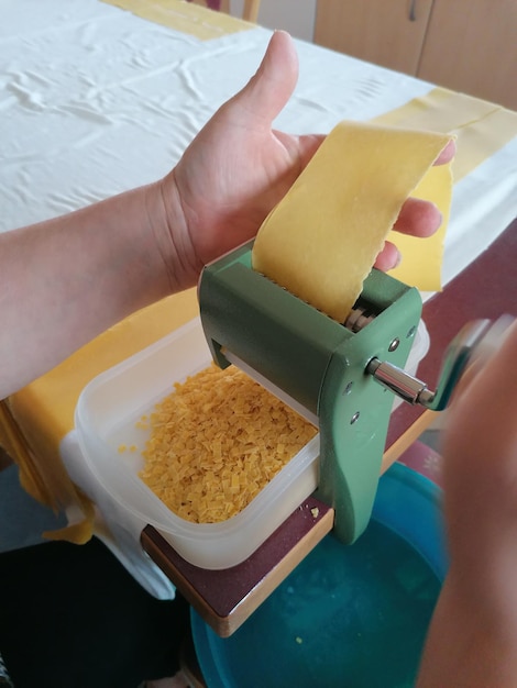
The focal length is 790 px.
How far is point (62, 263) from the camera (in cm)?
56.0
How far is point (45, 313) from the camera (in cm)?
55.3
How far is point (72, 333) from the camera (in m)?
0.556
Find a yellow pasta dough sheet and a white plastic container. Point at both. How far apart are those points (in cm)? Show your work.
Yellow pasta dough sheet: at (354, 214), depth: about 42.3 cm
White plastic container: at (121, 470), depth: about 45.1 cm
Gap across the image: about 19.2 cm
Depth gap = 45.1 - 42.3 = 2.8 cm
Total distance = sqrt(gap across the image^2 + depth gap^2) = sqrt(19.2^2 + 2.8^2) = 19.4 cm
